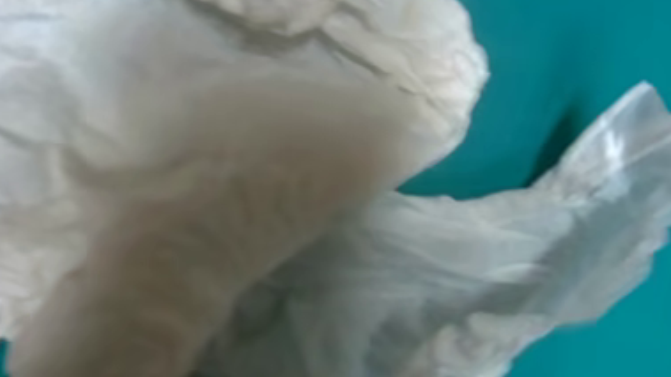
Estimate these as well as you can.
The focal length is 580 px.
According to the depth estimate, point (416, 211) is 4.3 inches from the camera.
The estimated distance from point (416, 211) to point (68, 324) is 2.7 inches.
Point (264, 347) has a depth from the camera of 4.3 inches.
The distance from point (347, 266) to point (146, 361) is 1.7 inches.
